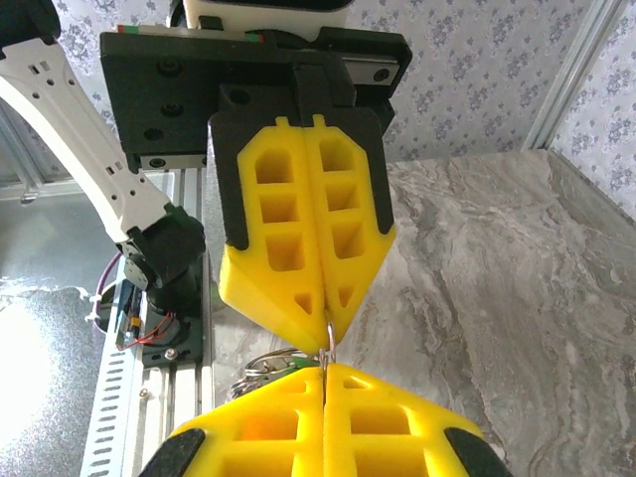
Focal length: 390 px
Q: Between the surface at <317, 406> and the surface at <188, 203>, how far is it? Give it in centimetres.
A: 64.2 centimetres
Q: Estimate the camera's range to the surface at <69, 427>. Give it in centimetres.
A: 41.2 centimetres
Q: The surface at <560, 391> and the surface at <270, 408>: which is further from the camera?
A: the surface at <560, 391>
